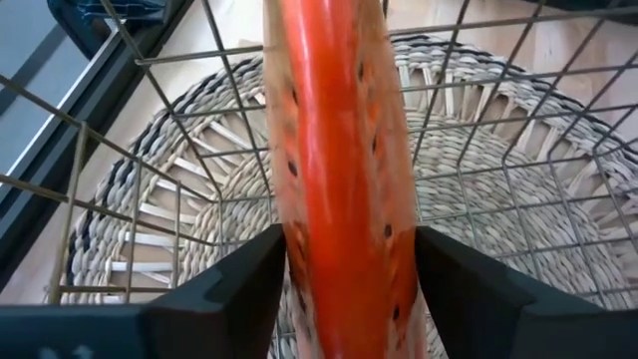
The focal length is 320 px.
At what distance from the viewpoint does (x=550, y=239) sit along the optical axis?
0.191 metres

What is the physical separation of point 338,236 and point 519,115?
8.28 inches

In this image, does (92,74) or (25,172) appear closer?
(25,172)

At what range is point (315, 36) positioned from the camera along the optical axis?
71 mm

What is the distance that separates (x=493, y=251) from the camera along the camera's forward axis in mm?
186

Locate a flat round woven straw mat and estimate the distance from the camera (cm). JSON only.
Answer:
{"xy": [236, 211], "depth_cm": 19.4}

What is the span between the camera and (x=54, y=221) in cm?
18.8

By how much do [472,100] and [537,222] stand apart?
0.302 ft

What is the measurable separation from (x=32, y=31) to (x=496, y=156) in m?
0.344

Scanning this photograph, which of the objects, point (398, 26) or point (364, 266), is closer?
point (364, 266)

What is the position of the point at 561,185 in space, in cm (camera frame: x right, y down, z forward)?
(15.4, 0.2, 20.6)

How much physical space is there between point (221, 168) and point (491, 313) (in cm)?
17.4

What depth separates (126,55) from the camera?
22.4 cm

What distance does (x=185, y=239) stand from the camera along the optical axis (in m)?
0.185

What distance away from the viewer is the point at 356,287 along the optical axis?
77 mm

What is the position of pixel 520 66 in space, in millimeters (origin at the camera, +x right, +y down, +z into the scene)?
(150, -88, 240)

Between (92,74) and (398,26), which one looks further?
(398,26)

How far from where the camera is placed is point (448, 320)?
0.083 meters
